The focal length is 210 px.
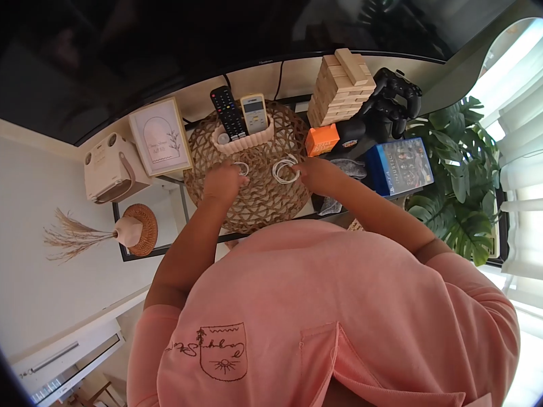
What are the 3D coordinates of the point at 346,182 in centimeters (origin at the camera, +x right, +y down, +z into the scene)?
(14.3, -3.9, 37.9)

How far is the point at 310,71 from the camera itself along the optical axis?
455mm

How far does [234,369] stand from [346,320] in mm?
100

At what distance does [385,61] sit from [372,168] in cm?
36.1

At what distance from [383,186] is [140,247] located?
2.354ft

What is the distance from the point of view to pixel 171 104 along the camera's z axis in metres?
0.43

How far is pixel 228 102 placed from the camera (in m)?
0.42

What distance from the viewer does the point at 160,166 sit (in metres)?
0.53

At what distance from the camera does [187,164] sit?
0.53 m

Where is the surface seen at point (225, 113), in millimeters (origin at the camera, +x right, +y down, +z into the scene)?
(-109, -205, 443)

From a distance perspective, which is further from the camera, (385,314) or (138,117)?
(138,117)

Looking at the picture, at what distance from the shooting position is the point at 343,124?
44.8 cm

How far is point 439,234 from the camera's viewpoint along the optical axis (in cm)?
59.3

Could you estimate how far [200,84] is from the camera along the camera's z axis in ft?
1.47

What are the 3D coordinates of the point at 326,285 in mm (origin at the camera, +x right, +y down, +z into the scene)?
(49, 75, 176)

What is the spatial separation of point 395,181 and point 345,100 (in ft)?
0.85

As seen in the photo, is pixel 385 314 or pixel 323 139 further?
pixel 323 139

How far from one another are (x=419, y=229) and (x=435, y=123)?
1.742 ft

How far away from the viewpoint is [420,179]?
45.7 cm

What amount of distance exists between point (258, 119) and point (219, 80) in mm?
147
